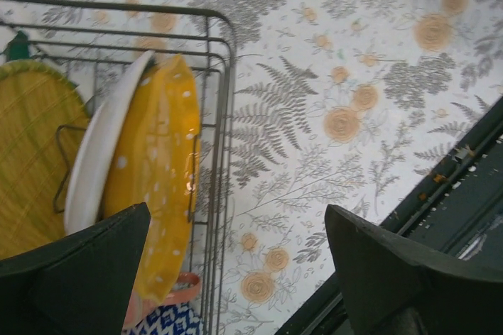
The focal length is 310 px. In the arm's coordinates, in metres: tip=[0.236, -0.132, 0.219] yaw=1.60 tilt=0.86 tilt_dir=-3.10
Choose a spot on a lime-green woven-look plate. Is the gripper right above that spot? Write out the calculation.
Lime-green woven-look plate: at (1, 166)
Going straight down, the gripper lands at: (239, 187)
Offset right in the picture ≈ -0.186 m
Offset up in the picture ≈ 0.022 m
Picture right, in the arm's axes = (cos(yaw), sin(yaw)) = (cos(1.60), sin(1.60)) = (-0.029, 1.000)
Picture up, in the arm's axes = (-sin(yaw), cos(yaw)) = (-1.000, -0.029)
Move = offset right * picture right + offset up * picture up = -0.186 * (-0.029, 1.000) + 0.022 * (-1.000, -0.029) = (-0.017, -0.187) m
Goal = tip + move = (0.236, -0.132) + (-0.017, -0.187) = (0.219, -0.319) m
Distance to move = sqrt((-0.017)^2 + (-0.187)^2) = 0.188 m
Lined up (within 0.02 m)? 0.188 >= 0.02, so no
